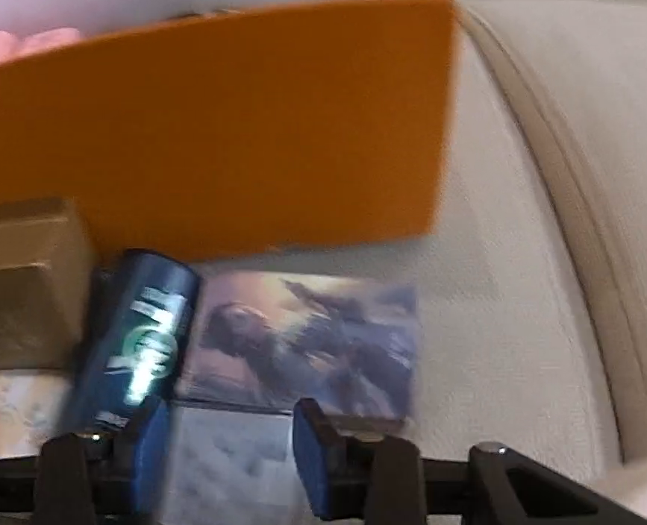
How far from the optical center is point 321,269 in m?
0.239

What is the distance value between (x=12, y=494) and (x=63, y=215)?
13.0cm

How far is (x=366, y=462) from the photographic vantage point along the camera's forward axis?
0.096 m

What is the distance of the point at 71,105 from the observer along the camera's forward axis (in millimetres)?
164

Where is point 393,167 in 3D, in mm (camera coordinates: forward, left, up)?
(205, -26, 35)

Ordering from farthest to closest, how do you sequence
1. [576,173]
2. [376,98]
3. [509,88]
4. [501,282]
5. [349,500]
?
1. [509,88]
2. [576,173]
3. [501,282]
4. [376,98]
5. [349,500]

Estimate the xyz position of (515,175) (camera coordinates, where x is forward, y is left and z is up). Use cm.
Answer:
(27.8, -10.0, 4.5)

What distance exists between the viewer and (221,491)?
167 mm

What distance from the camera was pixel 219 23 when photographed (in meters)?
0.150

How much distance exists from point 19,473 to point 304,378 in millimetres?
121

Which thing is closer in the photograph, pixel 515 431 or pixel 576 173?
pixel 515 431

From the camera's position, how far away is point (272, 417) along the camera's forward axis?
7.23 inches

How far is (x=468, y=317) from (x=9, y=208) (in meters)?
0.190

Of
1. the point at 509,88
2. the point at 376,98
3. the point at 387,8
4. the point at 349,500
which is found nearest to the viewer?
the point at 349,500

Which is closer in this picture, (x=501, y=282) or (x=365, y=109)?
(x=365, y=109)

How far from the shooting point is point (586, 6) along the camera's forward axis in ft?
1.341

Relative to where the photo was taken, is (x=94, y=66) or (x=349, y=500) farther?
(x=94, y=66)

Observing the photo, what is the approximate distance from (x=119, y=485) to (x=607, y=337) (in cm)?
21.1

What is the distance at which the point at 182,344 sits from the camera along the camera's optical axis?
20.0cm

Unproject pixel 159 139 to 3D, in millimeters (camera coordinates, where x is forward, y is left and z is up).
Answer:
(181, 55, 42)

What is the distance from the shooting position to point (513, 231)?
0.255 metres

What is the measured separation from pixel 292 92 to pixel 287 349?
0.088 m

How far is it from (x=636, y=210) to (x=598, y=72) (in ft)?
0.410
